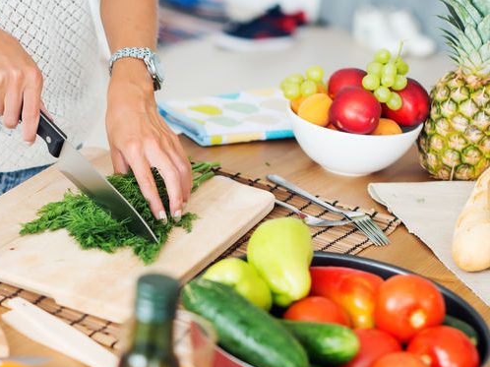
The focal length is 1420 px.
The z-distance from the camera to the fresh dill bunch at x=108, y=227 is 160 cm.
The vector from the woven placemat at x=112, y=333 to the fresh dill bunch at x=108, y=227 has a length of 19 cm.
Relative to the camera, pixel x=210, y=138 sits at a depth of 199 cm.
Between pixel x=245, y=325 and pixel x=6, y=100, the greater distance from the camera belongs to pixel x=6, y=100.
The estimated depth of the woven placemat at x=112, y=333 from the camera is 145 cm.
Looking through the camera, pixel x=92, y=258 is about 158 cm away.
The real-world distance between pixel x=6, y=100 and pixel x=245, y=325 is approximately 48 cm.
